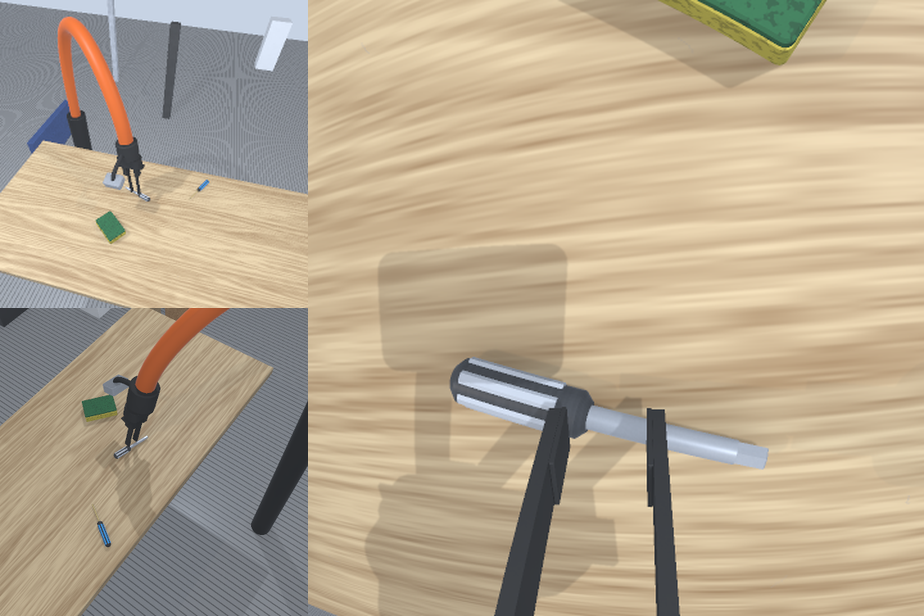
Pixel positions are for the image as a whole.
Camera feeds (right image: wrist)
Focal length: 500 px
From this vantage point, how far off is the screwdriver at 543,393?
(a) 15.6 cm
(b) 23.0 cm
(a)

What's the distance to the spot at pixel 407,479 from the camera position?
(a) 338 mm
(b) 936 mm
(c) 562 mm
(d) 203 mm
(d)

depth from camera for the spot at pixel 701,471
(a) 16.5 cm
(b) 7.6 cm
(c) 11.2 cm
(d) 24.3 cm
(a)

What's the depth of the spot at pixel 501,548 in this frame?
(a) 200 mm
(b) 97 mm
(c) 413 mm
(a)

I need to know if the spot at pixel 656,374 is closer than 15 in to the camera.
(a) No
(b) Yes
(b)

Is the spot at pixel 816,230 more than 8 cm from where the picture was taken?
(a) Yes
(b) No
(a)

